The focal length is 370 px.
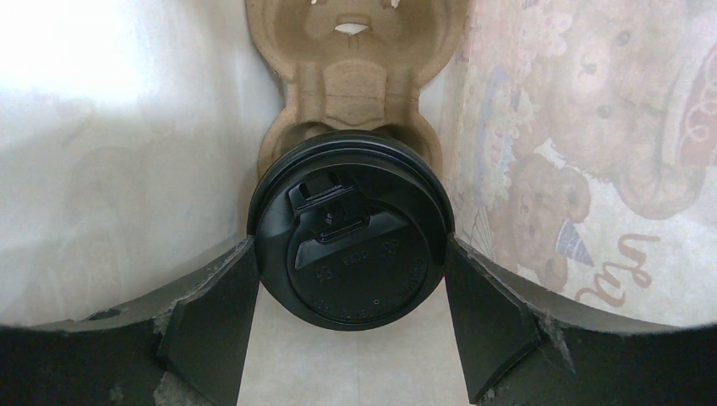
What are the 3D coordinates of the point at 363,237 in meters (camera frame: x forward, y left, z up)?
(0.143, -0.003, -0.013)

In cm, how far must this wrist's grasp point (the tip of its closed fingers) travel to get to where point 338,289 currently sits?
1.9

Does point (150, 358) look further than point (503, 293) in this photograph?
No

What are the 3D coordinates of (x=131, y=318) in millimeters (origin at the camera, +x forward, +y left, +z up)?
(70, 44, -22)

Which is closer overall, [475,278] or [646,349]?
[646,349]

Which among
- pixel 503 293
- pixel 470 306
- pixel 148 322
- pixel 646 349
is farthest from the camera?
pixel 470 306

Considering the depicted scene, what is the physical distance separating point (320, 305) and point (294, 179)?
55 millimetres

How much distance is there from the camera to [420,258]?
5.76 inches

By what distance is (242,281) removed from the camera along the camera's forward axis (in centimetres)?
11.9

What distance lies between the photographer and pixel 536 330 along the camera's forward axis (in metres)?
0.072

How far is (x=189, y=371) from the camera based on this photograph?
83 mm

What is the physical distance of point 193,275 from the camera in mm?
101

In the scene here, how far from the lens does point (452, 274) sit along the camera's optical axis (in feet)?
0.436

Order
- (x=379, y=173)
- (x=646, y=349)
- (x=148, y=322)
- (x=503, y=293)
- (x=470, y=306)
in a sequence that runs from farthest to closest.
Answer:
(x=379, y=173) > (x=470, y=306) > (x=503, y=293) > (x=148, y=322) > (x=646, y=349)

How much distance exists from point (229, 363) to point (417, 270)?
77 mm

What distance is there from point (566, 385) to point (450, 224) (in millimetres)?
89

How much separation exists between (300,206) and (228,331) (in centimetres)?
5.0

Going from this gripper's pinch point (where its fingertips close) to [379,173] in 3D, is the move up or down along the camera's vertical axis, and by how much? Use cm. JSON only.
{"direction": "up", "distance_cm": 2.8}

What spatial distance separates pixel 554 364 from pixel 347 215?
0.285 feet

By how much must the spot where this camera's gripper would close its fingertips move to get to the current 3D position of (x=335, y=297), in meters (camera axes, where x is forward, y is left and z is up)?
(0.002, 0.007, -0.022)

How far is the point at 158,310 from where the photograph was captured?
77mm

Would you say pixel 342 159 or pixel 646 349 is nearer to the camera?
pixel 646 349

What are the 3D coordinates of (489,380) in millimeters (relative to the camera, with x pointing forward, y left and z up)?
(97, -36, -47)

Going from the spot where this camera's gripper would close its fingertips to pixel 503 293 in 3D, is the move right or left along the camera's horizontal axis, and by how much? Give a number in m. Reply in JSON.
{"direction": "right", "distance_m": 0.037}

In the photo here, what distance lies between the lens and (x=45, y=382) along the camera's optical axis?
49 millimetres

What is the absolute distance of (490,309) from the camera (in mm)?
97

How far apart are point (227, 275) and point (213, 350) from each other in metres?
0.020
